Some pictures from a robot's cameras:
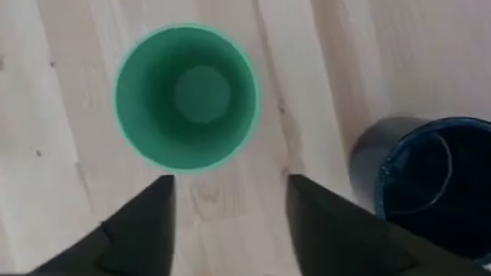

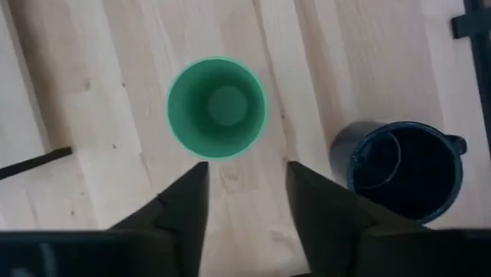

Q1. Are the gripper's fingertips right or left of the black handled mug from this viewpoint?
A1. left

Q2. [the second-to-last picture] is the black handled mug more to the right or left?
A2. right

